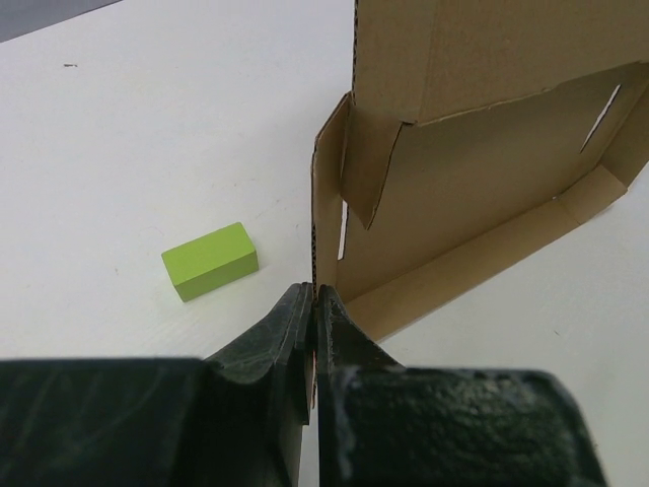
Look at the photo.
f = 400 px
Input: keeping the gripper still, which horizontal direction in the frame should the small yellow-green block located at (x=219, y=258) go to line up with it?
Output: right
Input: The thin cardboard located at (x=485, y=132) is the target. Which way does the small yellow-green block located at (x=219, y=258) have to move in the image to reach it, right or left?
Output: right
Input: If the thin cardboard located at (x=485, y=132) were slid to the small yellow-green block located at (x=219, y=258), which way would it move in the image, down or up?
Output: down
